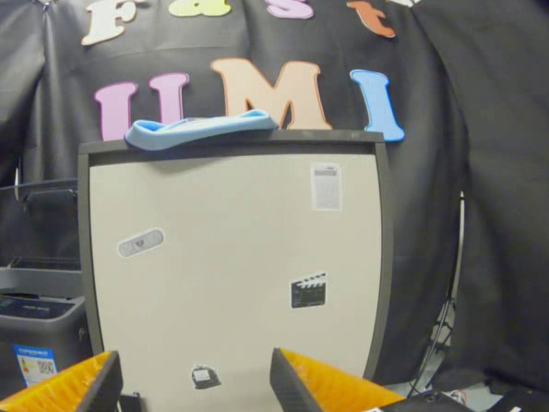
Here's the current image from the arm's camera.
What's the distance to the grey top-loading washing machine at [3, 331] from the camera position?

approximately 25.8 cm

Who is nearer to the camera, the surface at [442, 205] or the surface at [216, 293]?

the surface at [216, 293]

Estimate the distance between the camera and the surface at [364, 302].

approximately 33.0 cm

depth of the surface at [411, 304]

approximately 90.1 cm

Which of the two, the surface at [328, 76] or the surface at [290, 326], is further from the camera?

the surface at [328, 76]

